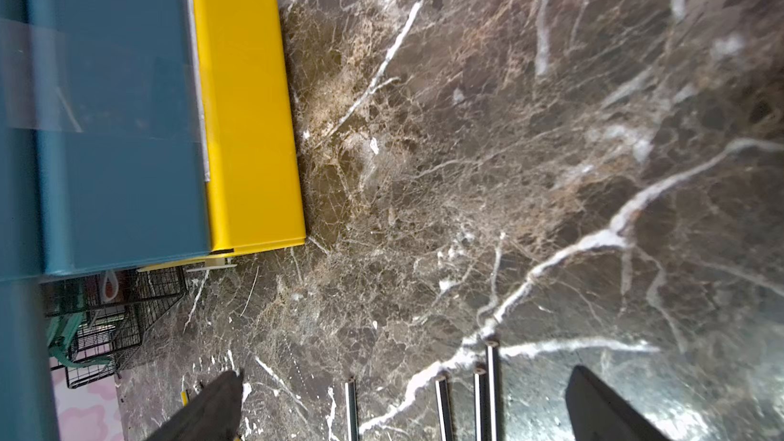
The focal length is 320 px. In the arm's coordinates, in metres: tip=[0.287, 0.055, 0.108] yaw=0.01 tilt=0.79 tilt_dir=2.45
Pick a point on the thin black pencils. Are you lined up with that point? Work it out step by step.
Thin black pencils: at (443, 415)
Going straight down, the gripper lands at: (511, 310)
Gap right in the image ~ -0.041 m
Gap up in the image ~ -0.067 m
Image right, in the arm's axes = (cos(yaw), sin(yaw)) = (cos(0.01), sin(0.01)) = (1.000, 0.010)
Image up, in the arm's axes = (-sin(yaw), cos(yaw)) = (-0.010, 1.000)
Move = gap right * image right + gap up * image up = -0.041 * (1.000, 0.010) + (-0.067) * (-0.010, 1.000) = (-0.040, -0.067) m
New position = tip + move = (0.287, 0.055) + (-0.040, -0.067) = (0.247, -0.012) m
Distance to move = sqrt((-0.040)**2 + (-0.067)**2) = 0.078 m
Lined up (within 0.02 m)? 0.078 >= 0.02, so no
